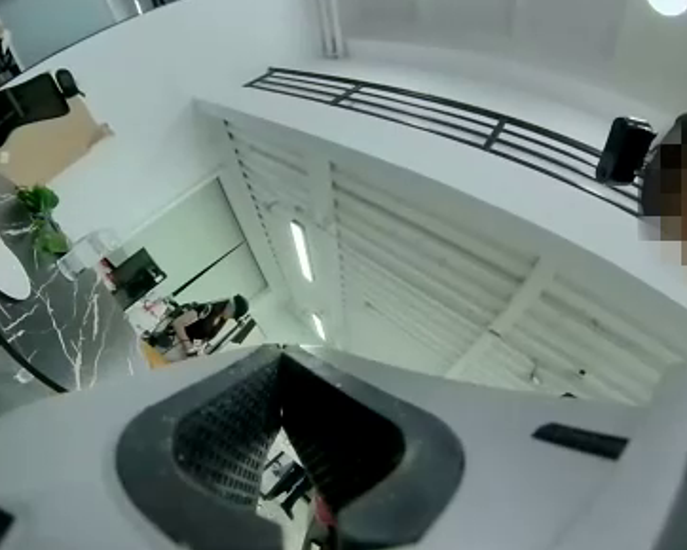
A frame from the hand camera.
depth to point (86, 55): 158.0 centimeters
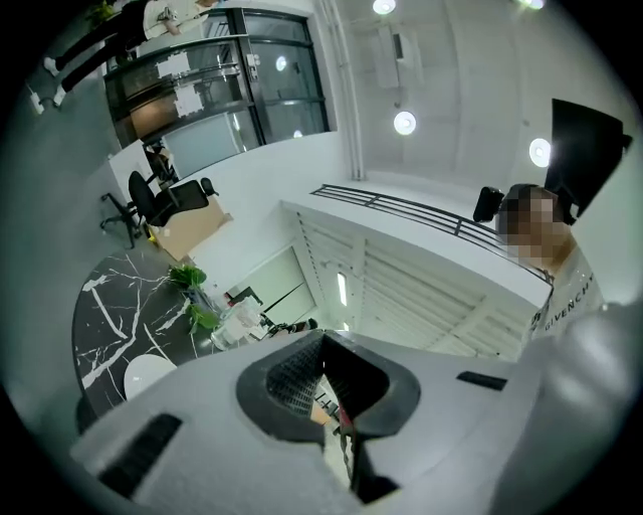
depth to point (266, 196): 297.2 centimeters
